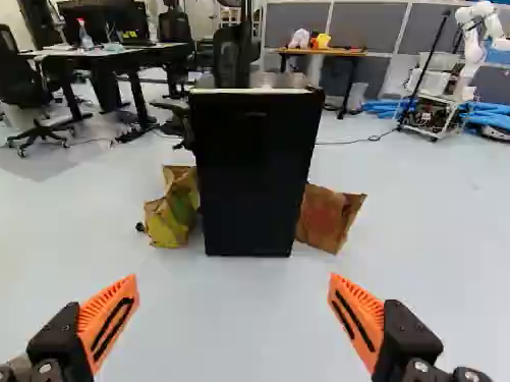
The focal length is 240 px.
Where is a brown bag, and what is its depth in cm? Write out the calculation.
Location: (329, 217)
Edge pixels: (322, 249), (336, 191)
Span in pixels = sqrt((336 - 322)**2 + (249 - 191)**2) = 60 px
Actual span ~ 33.0 cm
Distance from the camera = focal length * actual span / span in pixels = 240 * 33.0 / 60 = 132.0 cm
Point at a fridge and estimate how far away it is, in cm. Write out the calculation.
Location: (257, 175)
Edge pixels: (197, 172), (307, 172)
Span in pixels = 307 - 197 = 110 px
Actual span ~ 45.0 cm
Distance from the camera = focal length * actual span / span in pixels = 240 * 45.0 / 110 = 98.2 cm
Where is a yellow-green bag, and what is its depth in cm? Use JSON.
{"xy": [172, 208], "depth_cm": 135.0}
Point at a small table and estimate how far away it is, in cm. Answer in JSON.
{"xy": [323, 51], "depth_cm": 272.8}
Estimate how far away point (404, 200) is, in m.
1.734
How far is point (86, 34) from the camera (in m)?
1.989
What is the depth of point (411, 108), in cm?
265.3
